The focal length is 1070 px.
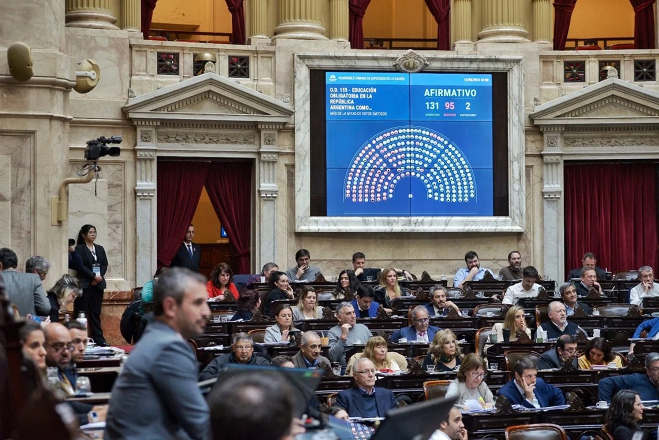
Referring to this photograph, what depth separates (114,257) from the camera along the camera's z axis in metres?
15.3

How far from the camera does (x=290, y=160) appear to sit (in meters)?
16.1

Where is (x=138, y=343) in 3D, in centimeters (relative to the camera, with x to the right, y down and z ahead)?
(-60, 39, 338)

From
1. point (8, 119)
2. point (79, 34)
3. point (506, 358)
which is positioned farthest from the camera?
point (79, 34)

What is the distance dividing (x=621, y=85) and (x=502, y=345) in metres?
7.81

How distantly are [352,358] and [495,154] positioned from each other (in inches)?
318

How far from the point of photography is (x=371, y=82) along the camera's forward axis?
16125 millimetres

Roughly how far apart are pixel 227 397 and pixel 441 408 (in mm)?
1522

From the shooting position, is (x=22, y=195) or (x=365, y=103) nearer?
(x=22, y=195)

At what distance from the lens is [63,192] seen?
1274 centimetres

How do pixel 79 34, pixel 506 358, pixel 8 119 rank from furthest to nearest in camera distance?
pixel 79 34, pixel 8 119, pixel 506 358

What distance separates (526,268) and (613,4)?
10713mm

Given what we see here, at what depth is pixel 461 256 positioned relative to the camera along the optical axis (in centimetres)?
1644

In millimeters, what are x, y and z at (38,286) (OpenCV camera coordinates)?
(-2468, 562, 9070)

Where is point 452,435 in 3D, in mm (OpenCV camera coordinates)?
(771, 1344, 6688)

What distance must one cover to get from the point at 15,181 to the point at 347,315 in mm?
4544

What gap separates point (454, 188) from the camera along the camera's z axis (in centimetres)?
1638

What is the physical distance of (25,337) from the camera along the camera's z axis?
478 cm

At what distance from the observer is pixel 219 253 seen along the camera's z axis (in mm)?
19672

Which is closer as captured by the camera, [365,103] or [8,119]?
[8,119]

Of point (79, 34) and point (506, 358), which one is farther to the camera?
point (79, 34)

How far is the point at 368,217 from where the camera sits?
16.2 m

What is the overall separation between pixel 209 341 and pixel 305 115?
247 inches
